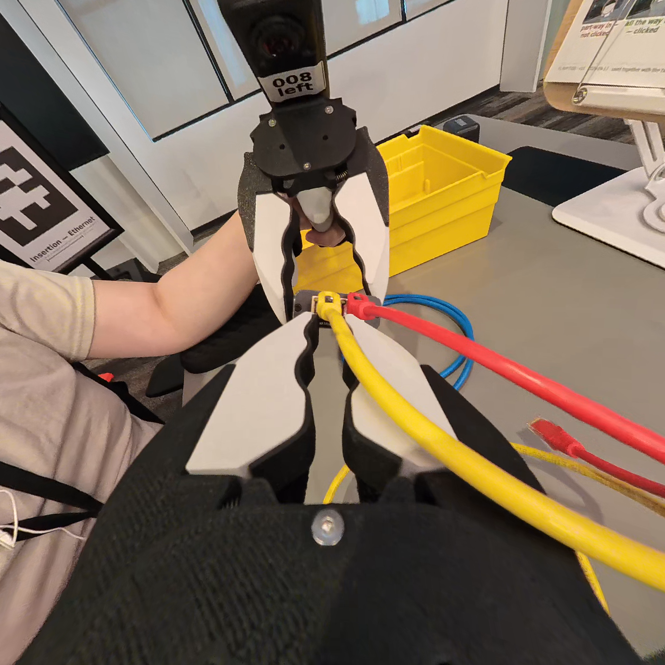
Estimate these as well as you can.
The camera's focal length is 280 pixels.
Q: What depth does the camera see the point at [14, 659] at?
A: Its depth is about 21.4 cm.
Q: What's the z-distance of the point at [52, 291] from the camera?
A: About 30.3 cm.
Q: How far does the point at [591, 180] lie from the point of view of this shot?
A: Close to 40.2 cm.
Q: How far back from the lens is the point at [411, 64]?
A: 242.0 cm or so.
